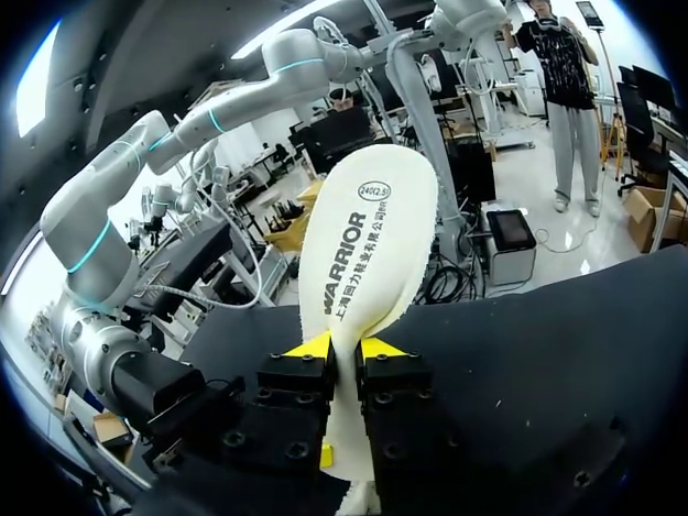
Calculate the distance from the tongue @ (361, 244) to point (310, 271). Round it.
Approximately 3 centimeters.
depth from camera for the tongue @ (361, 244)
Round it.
Approximately 11 centimeters.
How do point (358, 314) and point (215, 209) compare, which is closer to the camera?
Point (358, 314).
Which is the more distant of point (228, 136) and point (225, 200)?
Point (228, 136).
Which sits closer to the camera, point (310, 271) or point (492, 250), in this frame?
Point (310, 271).
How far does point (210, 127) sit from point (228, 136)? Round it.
Approximately 552 centimeters.
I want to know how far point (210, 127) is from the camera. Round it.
Approximately 37 centimeters.
